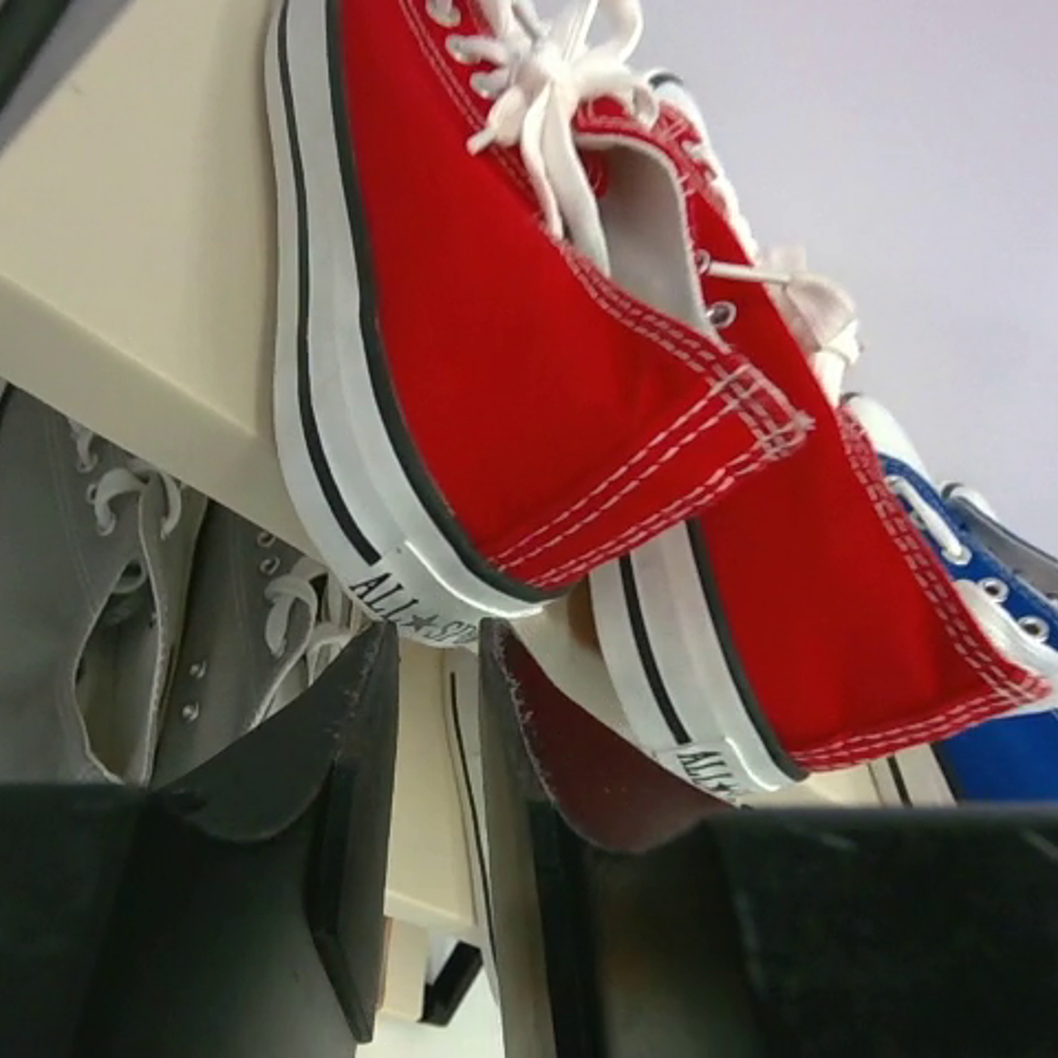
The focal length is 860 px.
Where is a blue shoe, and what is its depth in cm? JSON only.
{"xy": [1048, 754], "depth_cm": 25.4}
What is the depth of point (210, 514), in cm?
37.4
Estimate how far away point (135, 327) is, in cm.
15.3
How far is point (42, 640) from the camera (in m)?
0.282
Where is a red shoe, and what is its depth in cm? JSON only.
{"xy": [514, 395], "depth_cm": 13.4}
